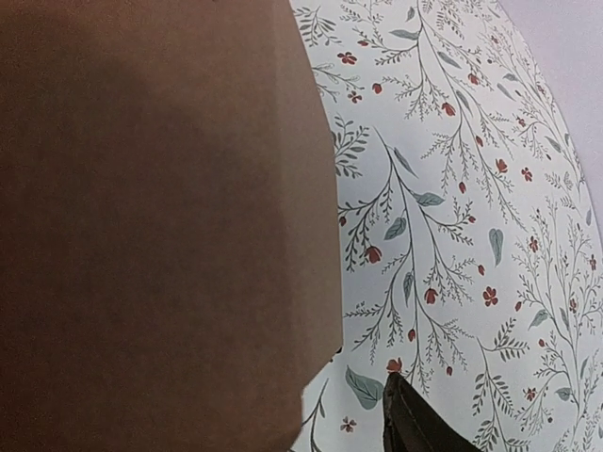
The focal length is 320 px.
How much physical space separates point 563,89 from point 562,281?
272 millimetres

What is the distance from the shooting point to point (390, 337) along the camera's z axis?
199mm

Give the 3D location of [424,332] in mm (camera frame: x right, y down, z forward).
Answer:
(84, 76, 204)

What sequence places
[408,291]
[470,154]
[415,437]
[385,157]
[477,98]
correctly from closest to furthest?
[415,437]
[408,291]
[385,157]
[470,154]
[477,98]

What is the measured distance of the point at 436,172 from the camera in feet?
0.795

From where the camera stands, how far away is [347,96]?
0.245m

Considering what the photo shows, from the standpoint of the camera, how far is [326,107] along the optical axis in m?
0.237

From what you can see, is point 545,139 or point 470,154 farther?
point 545,139

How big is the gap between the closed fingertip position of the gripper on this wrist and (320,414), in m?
0.107

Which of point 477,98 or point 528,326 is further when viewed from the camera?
point 477,98

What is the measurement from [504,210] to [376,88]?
0.157m

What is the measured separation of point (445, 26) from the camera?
1.023 feet

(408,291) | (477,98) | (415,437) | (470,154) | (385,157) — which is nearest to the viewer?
(415,437)

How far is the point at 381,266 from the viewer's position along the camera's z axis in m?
0.211

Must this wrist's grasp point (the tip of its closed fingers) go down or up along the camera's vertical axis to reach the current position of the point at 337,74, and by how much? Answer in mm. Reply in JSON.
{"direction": "up", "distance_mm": 178}

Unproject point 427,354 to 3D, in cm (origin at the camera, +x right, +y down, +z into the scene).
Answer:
(8.7, 9.1, 20.0)

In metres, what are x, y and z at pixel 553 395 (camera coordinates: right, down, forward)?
(0.240, 0.165, 0.212)

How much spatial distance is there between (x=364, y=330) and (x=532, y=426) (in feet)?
0.675

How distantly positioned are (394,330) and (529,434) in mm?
189

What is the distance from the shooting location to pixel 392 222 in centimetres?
22.2

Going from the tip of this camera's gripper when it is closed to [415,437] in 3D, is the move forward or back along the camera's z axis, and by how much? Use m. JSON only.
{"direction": "back", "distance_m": 0.031}

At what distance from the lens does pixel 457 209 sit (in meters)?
0.237

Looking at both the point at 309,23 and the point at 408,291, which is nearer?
the point at 408,291

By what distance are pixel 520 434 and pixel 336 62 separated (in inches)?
14.52

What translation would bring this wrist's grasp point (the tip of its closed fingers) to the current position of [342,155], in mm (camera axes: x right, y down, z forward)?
(27, -102, 134)

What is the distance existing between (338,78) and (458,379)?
0.840ft

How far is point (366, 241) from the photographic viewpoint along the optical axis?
214mm
